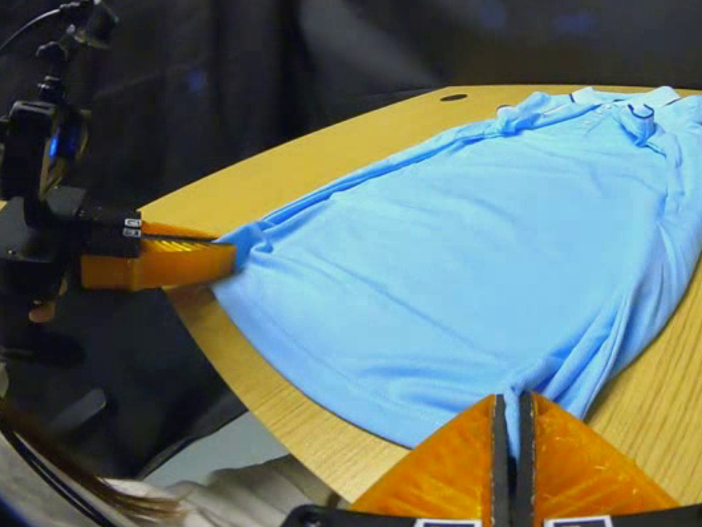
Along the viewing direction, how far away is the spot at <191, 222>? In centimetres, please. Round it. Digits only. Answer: 50
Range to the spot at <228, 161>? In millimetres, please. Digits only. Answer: 1037
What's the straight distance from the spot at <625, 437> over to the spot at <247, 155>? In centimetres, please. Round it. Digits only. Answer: 109
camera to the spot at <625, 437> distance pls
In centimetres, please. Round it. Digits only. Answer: 12
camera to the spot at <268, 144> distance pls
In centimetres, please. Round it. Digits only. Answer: 109
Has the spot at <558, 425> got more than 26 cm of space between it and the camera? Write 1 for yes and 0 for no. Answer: 0
